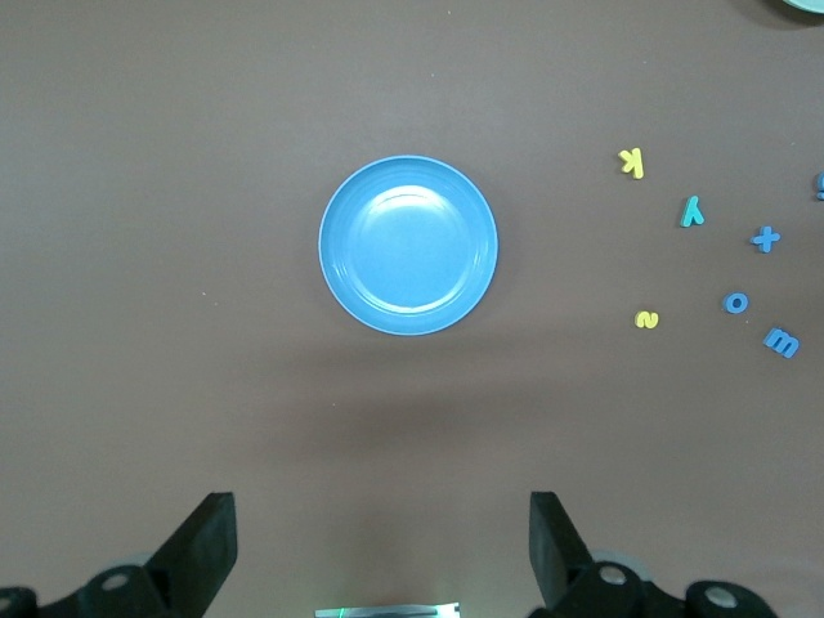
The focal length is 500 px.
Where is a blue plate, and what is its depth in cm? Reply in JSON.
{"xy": [407, 245], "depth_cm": 56.7}
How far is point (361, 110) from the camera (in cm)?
54.6
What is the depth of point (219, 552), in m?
0.138
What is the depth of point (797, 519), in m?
0.639
